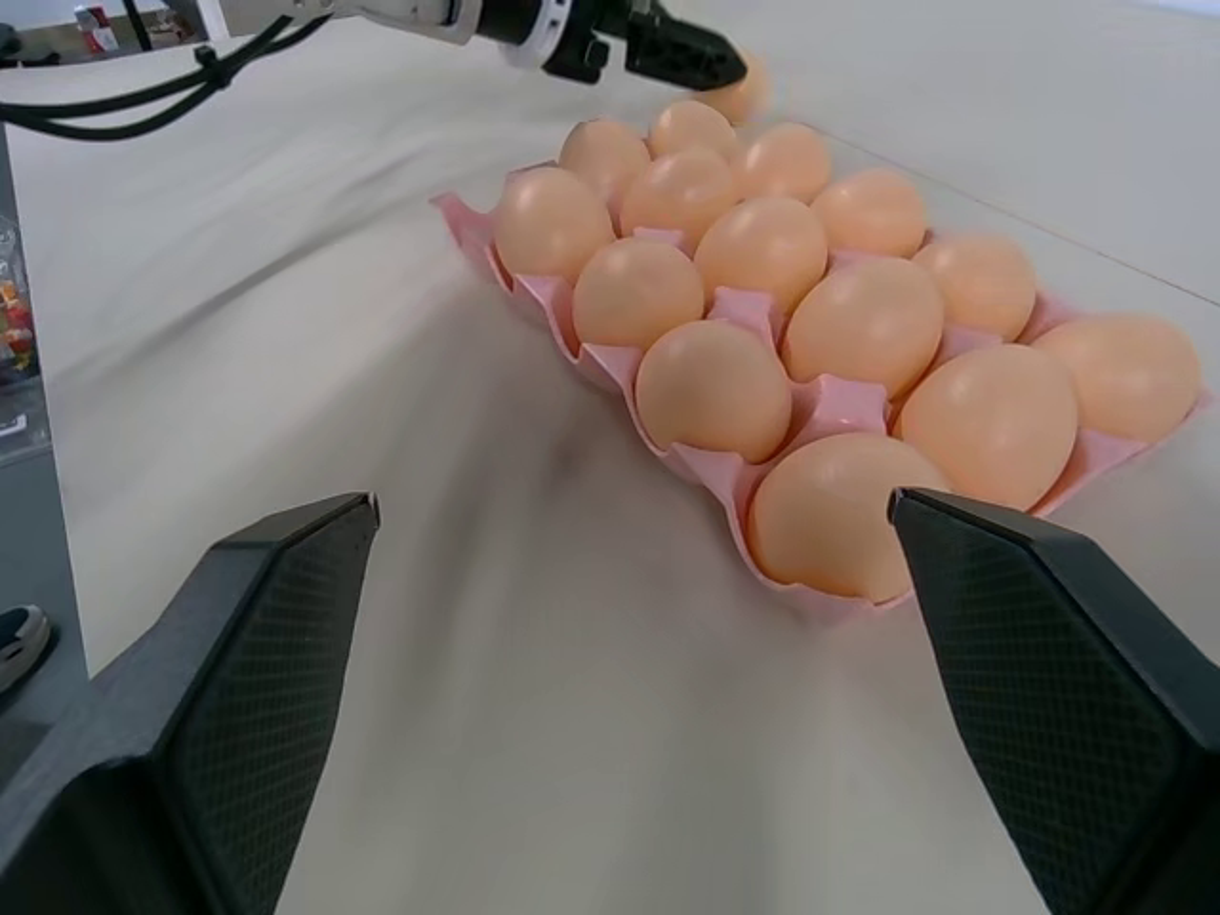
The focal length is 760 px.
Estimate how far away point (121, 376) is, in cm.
27.6
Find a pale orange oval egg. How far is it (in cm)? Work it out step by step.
Location: (820, 532)
Opposite edges: (814, 587), (872, 436)
Size in the image = √((872 - 814)² + (587 - 436)²) = 162 px
Physical size ≈ 3.6 cm
Distance = focal length × physical size / size in the image = 760 × 3.6 / 162 = 16.9 cm
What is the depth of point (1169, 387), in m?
0.191
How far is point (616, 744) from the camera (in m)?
0.167
